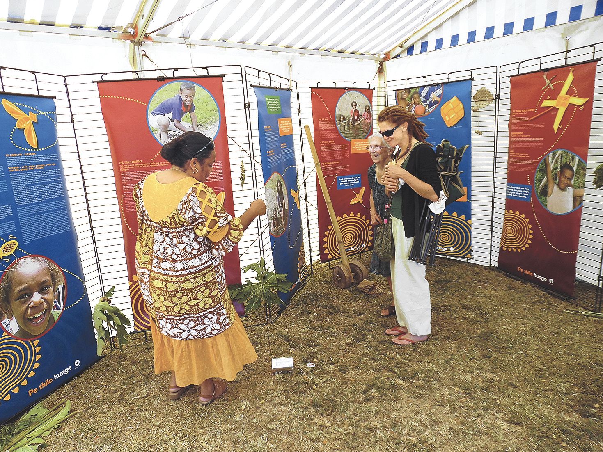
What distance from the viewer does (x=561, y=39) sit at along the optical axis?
3.94 metres

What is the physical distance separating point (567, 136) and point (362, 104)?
228 centimetres

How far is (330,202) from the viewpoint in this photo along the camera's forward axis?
429 cm

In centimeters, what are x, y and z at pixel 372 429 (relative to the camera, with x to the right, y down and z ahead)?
(45, 129, 233)

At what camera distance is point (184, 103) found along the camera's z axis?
306 cm

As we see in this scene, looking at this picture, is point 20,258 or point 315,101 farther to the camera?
point 315,101

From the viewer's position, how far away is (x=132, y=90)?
2.96 m

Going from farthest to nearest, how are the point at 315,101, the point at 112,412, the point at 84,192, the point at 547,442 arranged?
the point at 315,101, the point at 84,192, the point at 112,412, the point at 547,442

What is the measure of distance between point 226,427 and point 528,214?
3712mm

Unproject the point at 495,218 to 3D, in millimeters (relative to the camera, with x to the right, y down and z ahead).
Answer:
(2377, -98, 4504)

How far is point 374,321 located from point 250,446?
1769mm

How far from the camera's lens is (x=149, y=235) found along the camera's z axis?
221 centimetres

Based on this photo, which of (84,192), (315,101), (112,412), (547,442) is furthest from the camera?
(315,101)

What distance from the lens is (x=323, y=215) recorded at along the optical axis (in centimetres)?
484

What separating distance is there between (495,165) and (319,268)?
2.54 meters

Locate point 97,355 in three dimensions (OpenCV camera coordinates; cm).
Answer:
(-174, 111, 315)

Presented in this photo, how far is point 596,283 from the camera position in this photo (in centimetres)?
402

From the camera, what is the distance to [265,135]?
3.44 meters

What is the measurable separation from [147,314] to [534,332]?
3518mm

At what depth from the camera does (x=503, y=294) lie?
4.01m

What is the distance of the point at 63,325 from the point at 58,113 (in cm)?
168

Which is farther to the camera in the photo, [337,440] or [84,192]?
[84,192]

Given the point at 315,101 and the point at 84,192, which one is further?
the point at 315,101
